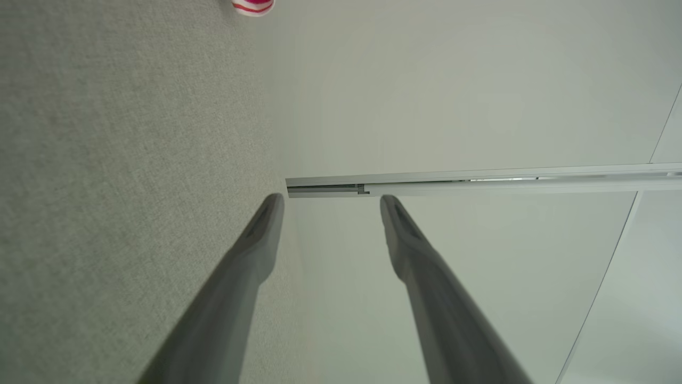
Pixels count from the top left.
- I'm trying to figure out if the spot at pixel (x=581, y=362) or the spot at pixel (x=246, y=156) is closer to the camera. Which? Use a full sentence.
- Between the spot at pixel (x=246, y=156) and the spot at pixel (x=581, y=362), the nearer to the camera turns out to be the spot at pixel (x=246, y=156).
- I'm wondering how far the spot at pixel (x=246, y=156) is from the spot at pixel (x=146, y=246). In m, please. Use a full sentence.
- The distance from the spot at pixel (x=146, y=246) to the spot at pixel (x=246, y=156) is 0.146 m.
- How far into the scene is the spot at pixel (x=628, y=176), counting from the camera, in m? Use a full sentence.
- Judging by eye, the spot at pixel (x=628, y=176) is 0.687 m from the camera.
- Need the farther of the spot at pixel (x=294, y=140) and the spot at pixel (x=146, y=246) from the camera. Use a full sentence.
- Checking the spot at pixel (x=294, y=140) against the spot at pixel (x=146, y=246), the farther from the camera turns out to be the spot at pixel (x=294, y=140).
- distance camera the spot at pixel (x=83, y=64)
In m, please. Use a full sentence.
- From the viewpoint of this photo, the spot at pixel (x=83, y=64) is 0.122 m away.
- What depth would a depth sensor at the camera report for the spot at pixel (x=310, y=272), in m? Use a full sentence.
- Measured from the camera, the spot at pixel (x=310, y=272) is 0.934 m away.
